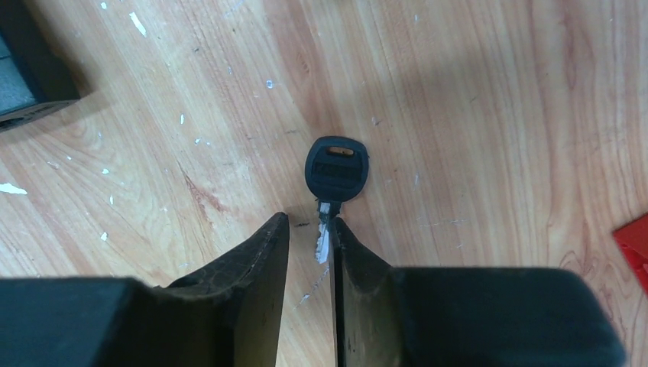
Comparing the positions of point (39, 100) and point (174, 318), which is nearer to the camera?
point (174, 318)

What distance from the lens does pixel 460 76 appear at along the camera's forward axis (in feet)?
0.424

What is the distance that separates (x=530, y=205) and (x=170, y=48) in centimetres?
16.9

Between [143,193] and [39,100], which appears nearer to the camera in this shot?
[39,100]

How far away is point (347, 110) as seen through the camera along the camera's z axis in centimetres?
13.5

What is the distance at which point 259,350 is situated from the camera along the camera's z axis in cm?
8.4

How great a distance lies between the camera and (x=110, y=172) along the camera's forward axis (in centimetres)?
14.7

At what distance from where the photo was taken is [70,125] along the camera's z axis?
0.140 m

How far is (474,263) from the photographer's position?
0.529ft

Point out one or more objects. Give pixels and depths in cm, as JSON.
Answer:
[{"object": "black-headed key", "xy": [337, 170], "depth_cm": 13.9}]

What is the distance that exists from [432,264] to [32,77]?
0.179 metres

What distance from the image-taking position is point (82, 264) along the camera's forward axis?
0.166m

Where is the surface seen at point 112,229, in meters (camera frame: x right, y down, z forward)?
(-0.101, 0.023, 0.158)

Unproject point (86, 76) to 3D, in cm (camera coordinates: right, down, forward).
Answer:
(-9.5, -4.3, 13.2)

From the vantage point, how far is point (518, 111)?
0.134 metres

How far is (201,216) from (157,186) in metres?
0.024

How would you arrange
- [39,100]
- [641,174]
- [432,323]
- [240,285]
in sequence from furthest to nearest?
[641,174]
[39,100]
[240,285]
[432,323]

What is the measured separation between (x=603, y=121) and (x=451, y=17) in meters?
0.078
